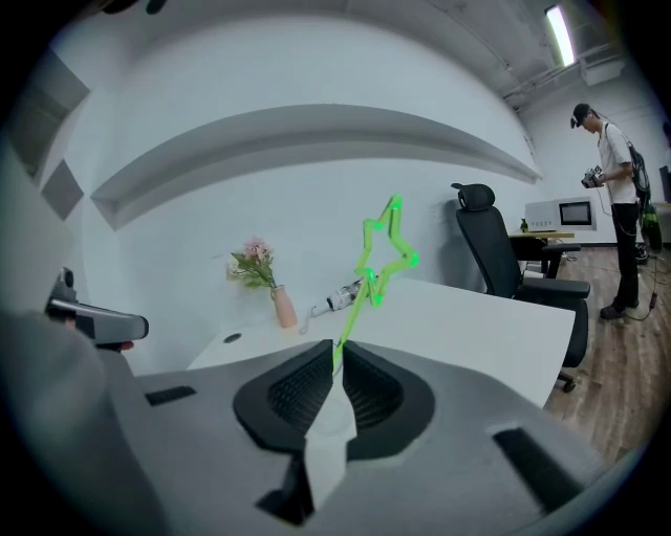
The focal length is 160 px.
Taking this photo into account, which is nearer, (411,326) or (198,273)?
(411,326)

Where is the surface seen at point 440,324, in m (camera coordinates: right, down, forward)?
(0.223, 0.129, 0.293)

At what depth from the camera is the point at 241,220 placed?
0.530 m

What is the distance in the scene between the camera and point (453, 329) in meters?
0.262

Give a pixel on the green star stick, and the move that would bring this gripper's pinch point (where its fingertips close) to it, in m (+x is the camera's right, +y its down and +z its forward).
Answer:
[385, 254], offset (0.221, -0.094, 0.578)

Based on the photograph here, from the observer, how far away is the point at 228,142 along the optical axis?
18.54 inches

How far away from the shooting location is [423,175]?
2.427ft

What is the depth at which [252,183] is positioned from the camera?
0.534m

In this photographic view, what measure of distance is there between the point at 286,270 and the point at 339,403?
0.476 meters

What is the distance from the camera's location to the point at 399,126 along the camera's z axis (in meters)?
0.615

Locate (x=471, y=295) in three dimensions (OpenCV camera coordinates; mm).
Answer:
(360, 85, 346)

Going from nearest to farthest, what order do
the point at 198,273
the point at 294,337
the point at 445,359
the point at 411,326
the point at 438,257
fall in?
the point at 445,359 < the point at 411,326 < the point at 294,337 < the point at 198,273 < the point at 438,257

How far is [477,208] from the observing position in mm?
634

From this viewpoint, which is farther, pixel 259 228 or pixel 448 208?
pixel 448 208

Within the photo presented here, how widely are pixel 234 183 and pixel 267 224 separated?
222 millimetres

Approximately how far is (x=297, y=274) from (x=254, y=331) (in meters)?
0.256

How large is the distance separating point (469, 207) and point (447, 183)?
285mm

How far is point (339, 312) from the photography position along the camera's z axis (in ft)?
1.640
